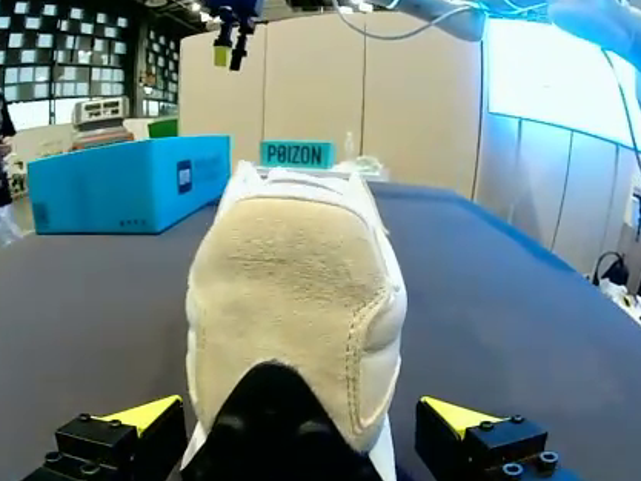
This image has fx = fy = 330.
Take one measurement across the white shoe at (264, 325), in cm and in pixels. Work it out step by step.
Real size ≈ 6.1 cm
Edges: (190, 321), (400, 333)
Size in pixels = √((400 - 190)² + (333 - 321)²) = 210 px
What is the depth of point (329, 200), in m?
0.083
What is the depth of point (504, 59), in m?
1.357
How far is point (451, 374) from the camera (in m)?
0.190
